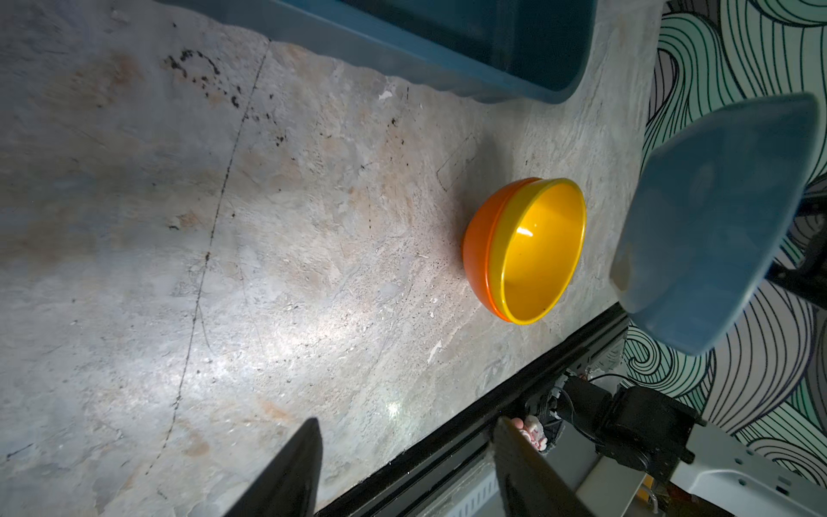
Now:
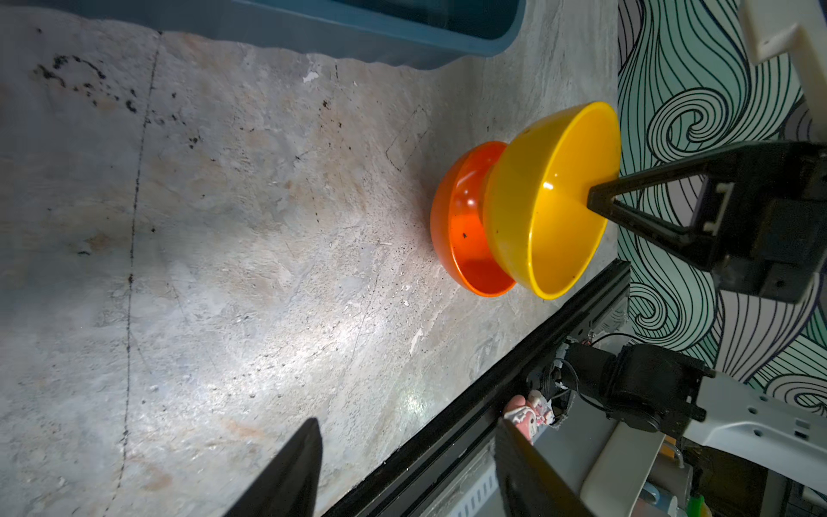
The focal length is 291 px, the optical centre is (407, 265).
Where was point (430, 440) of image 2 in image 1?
[432, 449]
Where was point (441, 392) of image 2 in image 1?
[448, 404]
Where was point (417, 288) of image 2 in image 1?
[443, 301]
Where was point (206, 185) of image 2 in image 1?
[283, 181]
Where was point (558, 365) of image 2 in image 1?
[556, 395]
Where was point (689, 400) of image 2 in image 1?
[679, 442]
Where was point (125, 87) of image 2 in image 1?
[234, 84]
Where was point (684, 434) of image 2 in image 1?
[671, 476]
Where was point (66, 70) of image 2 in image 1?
[189, 62]
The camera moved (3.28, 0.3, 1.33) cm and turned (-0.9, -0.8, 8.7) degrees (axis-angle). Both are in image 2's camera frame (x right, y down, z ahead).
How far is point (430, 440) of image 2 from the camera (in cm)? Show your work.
Same point in image 1: (432, 449)
Lens distortion: small, but non-square pixels can throw off triangulation
Estimated depth ≈ 28.7 cm
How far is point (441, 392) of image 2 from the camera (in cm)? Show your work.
Same point in image 1: (448, 404)
Lens distortion: small, but non-square pixels can throw off triangulation
Estimated depth ≈ 29.1 cm
